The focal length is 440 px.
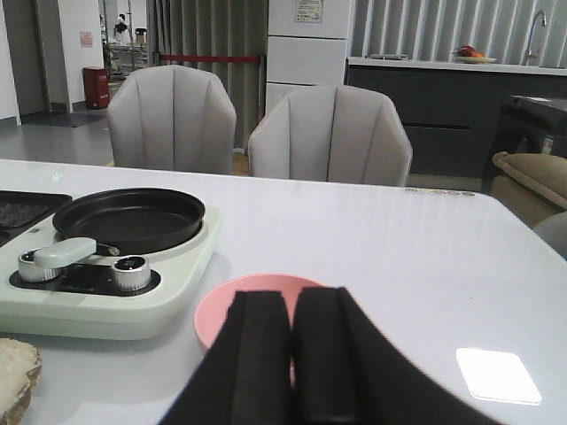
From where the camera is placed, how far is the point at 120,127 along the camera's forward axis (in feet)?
5.41

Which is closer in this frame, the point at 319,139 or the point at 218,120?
the point at 319,139

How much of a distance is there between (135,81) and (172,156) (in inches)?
12.57

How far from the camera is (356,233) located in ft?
2.20

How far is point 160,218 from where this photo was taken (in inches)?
21.49

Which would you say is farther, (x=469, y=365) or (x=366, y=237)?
(x=366, y=237)

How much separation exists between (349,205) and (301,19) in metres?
2.53

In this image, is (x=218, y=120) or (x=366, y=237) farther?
(x=218, y=120)

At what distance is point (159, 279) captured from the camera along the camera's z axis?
0.40 metres

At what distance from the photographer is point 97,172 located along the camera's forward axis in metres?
0.90

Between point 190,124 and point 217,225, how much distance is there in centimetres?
131.3

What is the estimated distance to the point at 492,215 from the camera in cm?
77.0

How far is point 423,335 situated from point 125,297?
288mm

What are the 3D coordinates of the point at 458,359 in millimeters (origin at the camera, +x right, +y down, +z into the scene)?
(164, 145, 406)

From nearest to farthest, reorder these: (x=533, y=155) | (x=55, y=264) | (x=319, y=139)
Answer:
(x=55, y=264), (x=319, y=139), (x=533, y=155)

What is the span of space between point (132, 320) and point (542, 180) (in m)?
1.35

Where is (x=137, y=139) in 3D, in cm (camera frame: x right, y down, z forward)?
(-55.9, -24.5, 170.6)

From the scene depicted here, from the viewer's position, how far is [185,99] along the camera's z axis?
1.75 m

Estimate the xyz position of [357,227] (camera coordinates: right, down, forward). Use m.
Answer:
(0.121, 0.040, 0.695)

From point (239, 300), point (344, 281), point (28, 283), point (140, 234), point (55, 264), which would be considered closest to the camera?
point (239, 300)

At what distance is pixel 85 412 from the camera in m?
0.33

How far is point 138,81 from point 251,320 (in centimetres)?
177.0

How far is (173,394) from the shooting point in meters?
0.35
